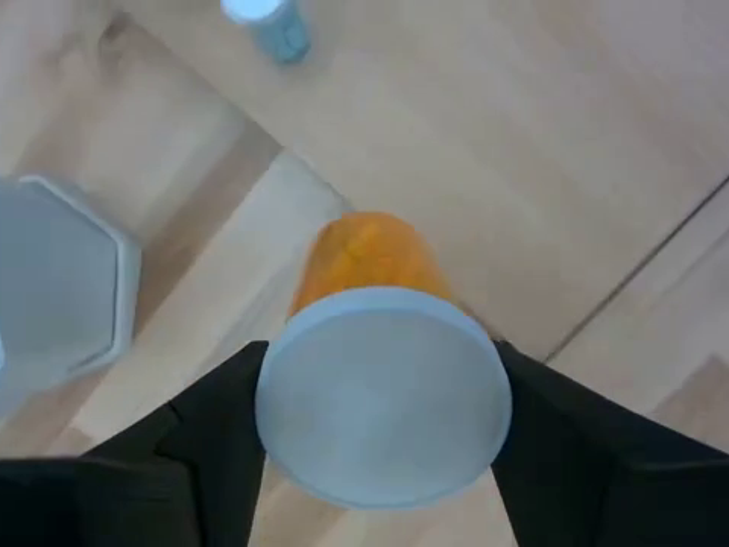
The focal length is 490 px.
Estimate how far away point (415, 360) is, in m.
0.08
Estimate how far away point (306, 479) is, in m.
0.09
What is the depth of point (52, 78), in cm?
30.6
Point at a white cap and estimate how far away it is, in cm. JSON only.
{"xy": [386, 401], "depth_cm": 8.4}
